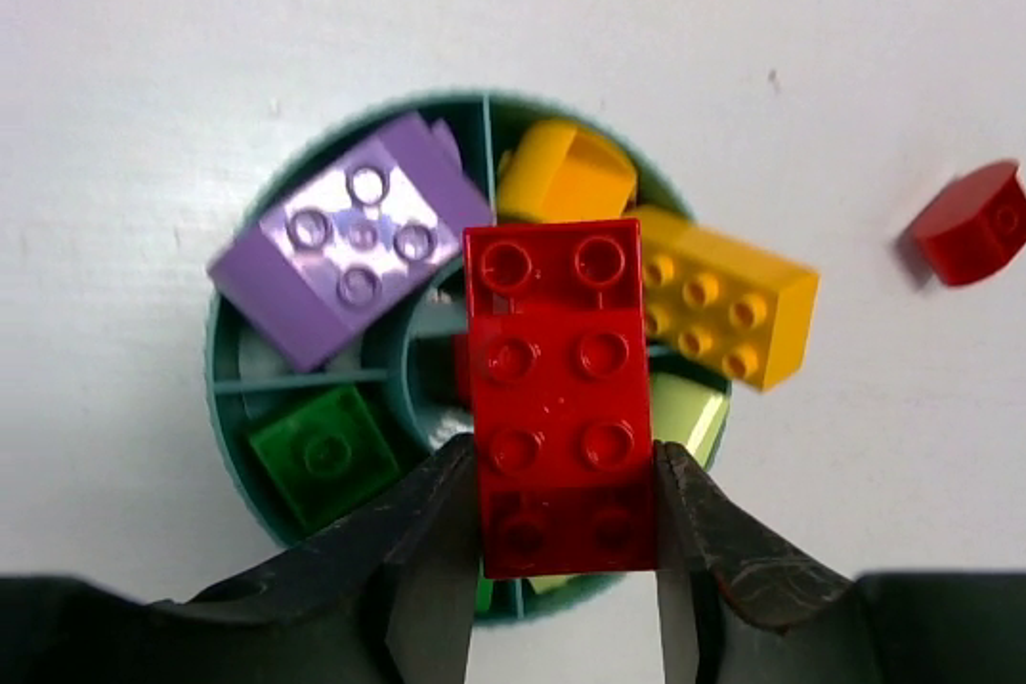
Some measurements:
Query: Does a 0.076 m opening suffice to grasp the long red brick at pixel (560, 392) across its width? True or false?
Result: true
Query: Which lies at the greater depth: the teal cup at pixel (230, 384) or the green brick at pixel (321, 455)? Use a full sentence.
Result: Between the teal cup at pixel (230, 384) and the green brick at pixel (321, 455), the one lying at greater depth is the green brick.
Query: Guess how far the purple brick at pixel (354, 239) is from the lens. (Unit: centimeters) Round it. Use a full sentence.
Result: The camera is separated from the purple brick at pixel (354, 239) by 17 cm.
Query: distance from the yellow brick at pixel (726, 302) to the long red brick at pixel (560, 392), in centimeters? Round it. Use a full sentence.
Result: The yellow brick at pixel (726, 302) and the long red brick at pixel (560, 392) are 8 cm apart.
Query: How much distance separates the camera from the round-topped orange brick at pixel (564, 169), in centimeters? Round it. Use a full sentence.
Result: Relative to the camera, the round-topped orange brick at pixel (564, 169) sits at a depth of 22 cm.
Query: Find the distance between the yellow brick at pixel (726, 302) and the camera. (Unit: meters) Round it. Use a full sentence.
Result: Along the camera's viewing axis, the yellow brick at pixel (726, 302) is 0.20 m out.
